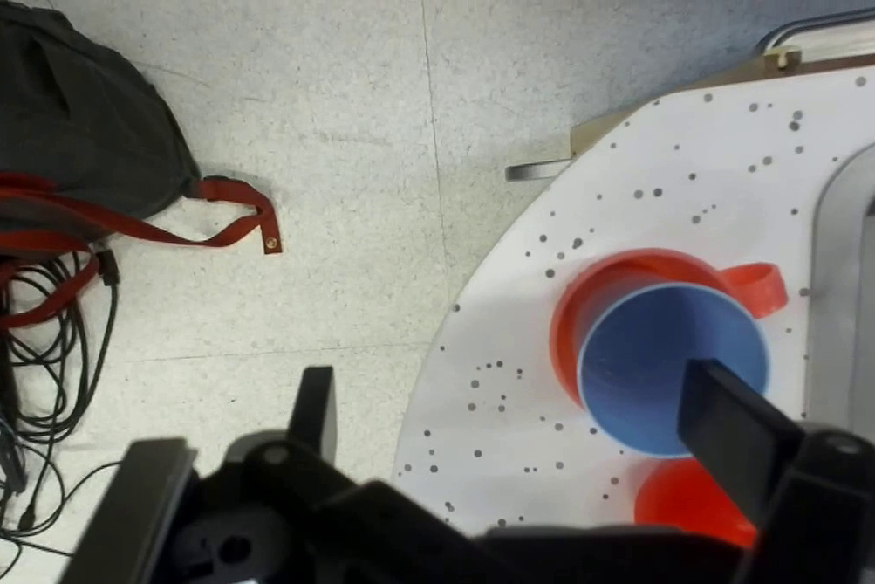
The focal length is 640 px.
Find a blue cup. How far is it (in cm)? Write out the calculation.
Position in the image: (667, 324)
Edge pixels: (595, 418), (735, 301)
Span in pixels = √((735 − 595)² + (418 − 301)²) = 182 px
Real span ≈ 4.6 cm
Depth = focal length × real span ÷ span in pixels = 640 × 4.6 ÷ 182 = 16.2 cm
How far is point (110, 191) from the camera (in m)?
0.700
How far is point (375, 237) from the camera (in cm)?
81.1
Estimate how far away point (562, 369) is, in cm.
19.6
